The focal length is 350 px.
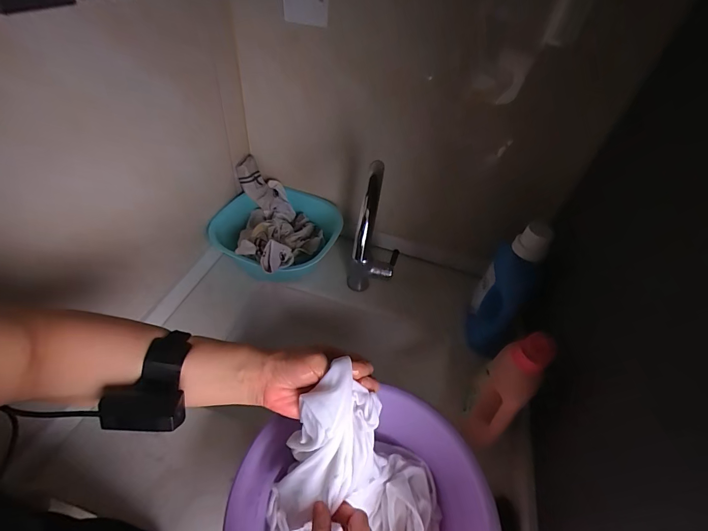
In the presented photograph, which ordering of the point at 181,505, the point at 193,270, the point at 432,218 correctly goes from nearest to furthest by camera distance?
1. the point at 181,505
2. the point at 193,270
3. the point at 432,218

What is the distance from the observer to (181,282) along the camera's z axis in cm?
72.8

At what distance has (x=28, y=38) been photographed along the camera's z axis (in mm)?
344

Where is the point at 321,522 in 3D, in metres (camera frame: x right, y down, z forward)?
(-0.035, 0.272, 0.369)

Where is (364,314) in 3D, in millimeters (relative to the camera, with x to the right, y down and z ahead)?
(25, 113, 805)

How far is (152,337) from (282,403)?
151 mm

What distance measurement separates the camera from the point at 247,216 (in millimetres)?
840

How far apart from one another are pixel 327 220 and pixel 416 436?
505 mm

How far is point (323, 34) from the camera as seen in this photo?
2.072 feet

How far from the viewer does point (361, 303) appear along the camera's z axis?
807 mm

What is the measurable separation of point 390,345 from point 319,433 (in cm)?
49.7

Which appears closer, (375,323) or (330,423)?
(330,423)

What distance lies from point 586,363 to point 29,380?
2.301ft

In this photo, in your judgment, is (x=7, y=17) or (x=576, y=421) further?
(x=576, y=421)

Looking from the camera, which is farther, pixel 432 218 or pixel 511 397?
pixel 432 218

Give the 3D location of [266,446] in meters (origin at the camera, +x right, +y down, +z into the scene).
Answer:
(-0.118, 0.243, 0.469)

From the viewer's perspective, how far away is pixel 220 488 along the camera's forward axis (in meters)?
0.518

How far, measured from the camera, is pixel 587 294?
0.567 metres

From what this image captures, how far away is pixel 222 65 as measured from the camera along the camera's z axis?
650 millimetres

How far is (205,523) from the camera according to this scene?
1.597 ft

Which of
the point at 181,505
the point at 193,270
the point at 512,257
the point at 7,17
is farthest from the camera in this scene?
the point at 193,270

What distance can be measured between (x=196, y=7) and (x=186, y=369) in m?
0.545

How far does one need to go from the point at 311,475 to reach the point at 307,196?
24.10 inches
